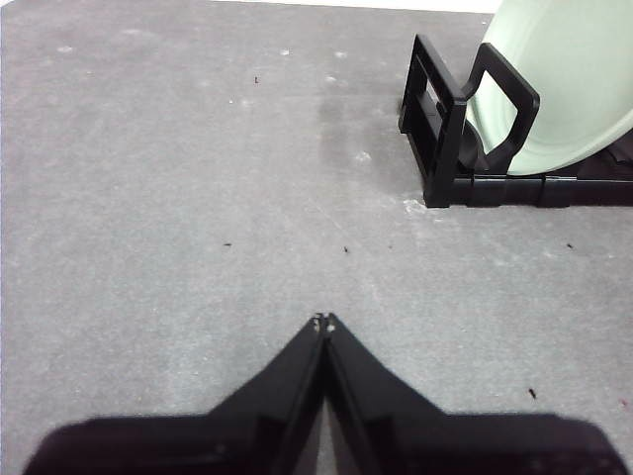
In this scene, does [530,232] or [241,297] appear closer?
[241,297]

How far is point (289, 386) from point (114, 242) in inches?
8.75

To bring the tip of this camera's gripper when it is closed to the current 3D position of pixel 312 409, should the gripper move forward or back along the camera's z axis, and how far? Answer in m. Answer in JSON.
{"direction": "back", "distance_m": 0.021}

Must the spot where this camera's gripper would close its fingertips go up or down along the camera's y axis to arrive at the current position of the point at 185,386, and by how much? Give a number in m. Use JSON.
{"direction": "down", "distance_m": 0.039}

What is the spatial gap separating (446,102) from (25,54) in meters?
0.45

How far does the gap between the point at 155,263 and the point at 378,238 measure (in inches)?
5.38

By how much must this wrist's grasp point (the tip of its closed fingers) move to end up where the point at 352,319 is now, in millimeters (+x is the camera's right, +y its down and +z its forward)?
(14, 14, 118)

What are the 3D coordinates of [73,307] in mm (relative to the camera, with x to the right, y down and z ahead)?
(-131, 36, 237)

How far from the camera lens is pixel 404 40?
572mm

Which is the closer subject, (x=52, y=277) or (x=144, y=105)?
(x=52, y=277)

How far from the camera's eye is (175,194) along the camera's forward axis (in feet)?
1.02

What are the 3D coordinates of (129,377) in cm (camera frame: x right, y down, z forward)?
(-9.0, 6.5, 20.9)

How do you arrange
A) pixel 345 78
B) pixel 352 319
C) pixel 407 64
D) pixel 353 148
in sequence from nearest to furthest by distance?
pixel 352 319
pixel 353 148
pixel 345 78
pixel 407 64

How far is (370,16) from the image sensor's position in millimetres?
635

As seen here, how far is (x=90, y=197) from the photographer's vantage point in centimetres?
30.4

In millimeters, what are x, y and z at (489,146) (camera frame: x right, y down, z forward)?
(125, -69, 342)

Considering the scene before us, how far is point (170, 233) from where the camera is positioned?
28.3 cm

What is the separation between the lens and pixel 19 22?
54.5cm

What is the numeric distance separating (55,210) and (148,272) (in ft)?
0.29

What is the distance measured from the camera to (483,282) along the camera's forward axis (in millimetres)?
264

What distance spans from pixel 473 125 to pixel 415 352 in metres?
0.23

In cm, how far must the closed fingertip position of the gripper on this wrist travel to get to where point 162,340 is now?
13.2

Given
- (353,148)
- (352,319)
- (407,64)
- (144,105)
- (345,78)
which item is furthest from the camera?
(407,64)

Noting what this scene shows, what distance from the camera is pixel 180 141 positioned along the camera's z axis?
0.36 metres

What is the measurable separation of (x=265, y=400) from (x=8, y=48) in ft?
1.87

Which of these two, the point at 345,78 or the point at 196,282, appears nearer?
the point at 196,282

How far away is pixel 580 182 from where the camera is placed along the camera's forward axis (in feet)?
1.03
